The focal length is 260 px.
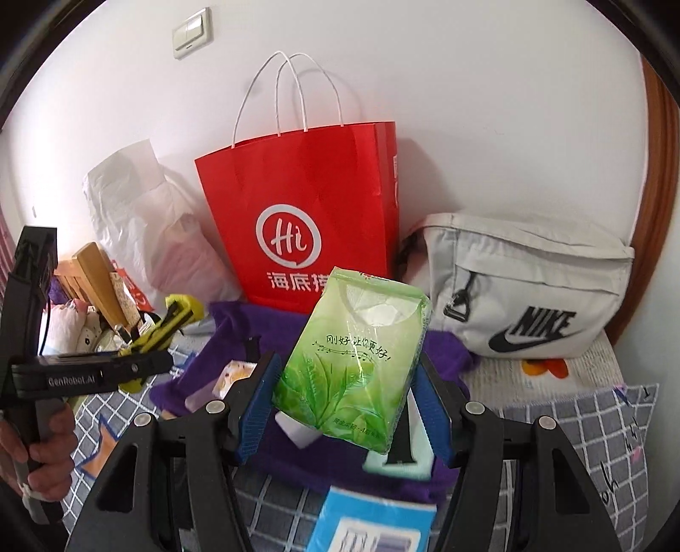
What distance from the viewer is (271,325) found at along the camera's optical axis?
381 millimetres

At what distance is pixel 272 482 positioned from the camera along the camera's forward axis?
0.706ft

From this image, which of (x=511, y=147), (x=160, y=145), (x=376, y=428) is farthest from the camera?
(x=160, y=145)

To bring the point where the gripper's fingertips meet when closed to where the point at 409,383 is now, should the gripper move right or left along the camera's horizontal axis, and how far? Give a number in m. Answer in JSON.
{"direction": "right", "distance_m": 0.024}

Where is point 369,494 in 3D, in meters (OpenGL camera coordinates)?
(0.019, -0.165, -0.162)

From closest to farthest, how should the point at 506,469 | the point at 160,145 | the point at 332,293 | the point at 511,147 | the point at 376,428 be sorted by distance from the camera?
the point at 376,428
the point at 332,293
the point at 506,469
the point at 511,147
the point at 160,145

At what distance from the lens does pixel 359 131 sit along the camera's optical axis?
0.211 meters

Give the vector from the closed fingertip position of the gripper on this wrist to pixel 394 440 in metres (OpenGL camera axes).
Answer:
(0.045, -0.106, -0.086)

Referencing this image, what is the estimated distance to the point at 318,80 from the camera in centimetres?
27.6

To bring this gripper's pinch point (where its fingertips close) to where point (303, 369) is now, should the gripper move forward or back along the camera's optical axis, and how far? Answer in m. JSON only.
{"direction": "back", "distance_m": 0.027}

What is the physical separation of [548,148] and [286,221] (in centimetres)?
38.3

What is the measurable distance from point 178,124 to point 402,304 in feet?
1.682

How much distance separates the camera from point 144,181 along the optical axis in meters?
0.245

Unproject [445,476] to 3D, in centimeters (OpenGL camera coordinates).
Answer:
(8.9, -16.7, -17.7)

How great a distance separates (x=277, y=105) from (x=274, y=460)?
0.449m

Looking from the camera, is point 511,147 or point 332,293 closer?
point 332,293

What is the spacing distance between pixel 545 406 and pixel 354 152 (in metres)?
0.370

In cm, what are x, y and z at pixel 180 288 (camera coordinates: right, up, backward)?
(-24.4, 0.2, -33.3)

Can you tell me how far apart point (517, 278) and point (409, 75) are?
290 mm

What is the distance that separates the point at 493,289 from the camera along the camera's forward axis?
0.265 metres

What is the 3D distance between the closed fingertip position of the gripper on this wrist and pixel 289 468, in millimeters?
158

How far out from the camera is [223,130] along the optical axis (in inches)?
13.45

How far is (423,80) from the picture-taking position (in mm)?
251

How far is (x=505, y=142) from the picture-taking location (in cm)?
27.1

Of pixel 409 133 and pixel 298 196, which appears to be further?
pixel 409 133

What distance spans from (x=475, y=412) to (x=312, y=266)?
27.1 centimetres

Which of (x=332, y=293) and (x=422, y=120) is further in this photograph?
(x=422, y=120)
